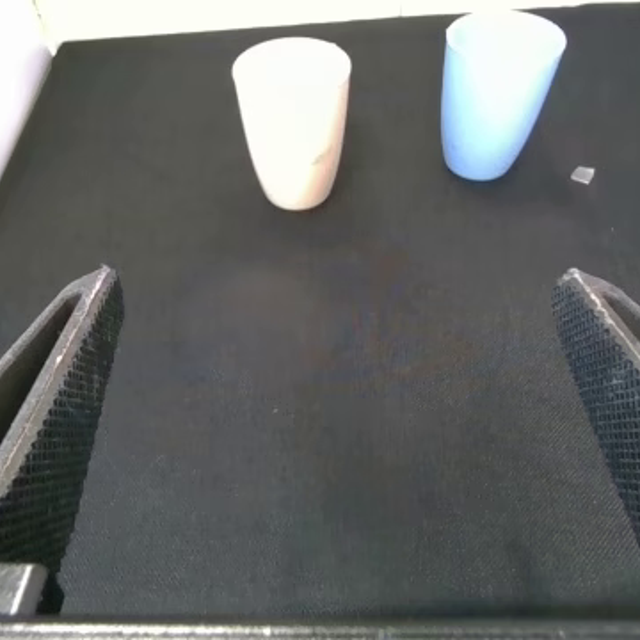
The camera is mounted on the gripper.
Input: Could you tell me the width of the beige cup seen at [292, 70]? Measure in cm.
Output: About 6.7 cm.
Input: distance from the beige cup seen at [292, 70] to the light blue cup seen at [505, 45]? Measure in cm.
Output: About 15.8 cm.
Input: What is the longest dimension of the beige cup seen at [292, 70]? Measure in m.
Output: About 0.118 m.
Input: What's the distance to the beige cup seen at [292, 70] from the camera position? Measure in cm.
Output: About 41.2 cm.
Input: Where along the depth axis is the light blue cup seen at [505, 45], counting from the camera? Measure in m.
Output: About 0.418 m.
